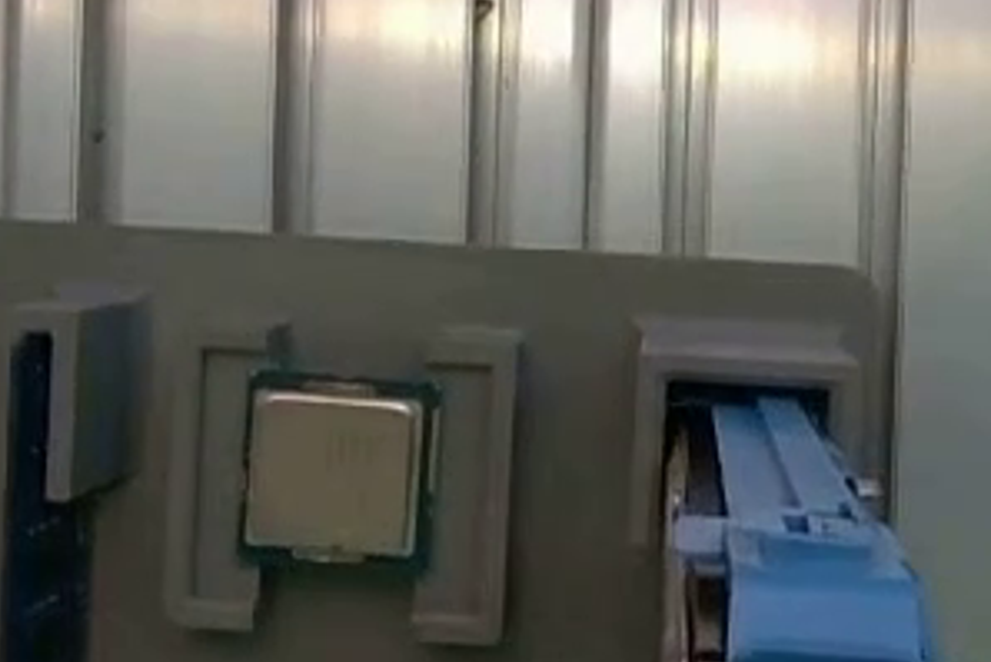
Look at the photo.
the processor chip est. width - 3.4 cm.
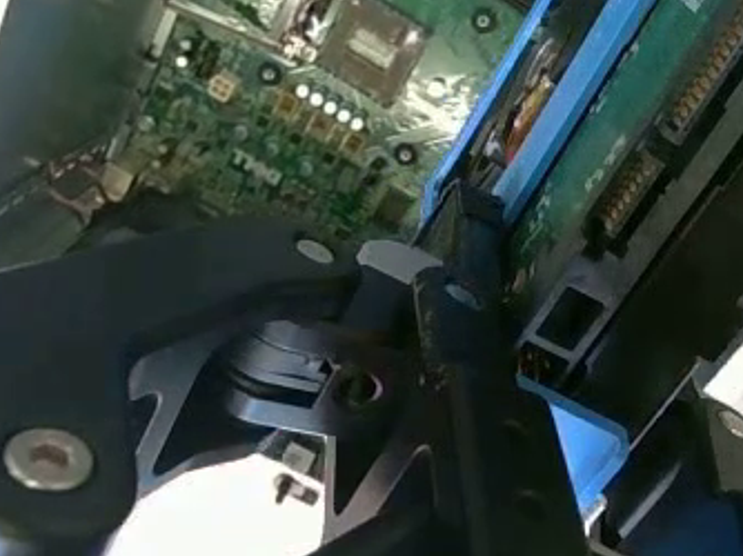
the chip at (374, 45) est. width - 4.1 cm.
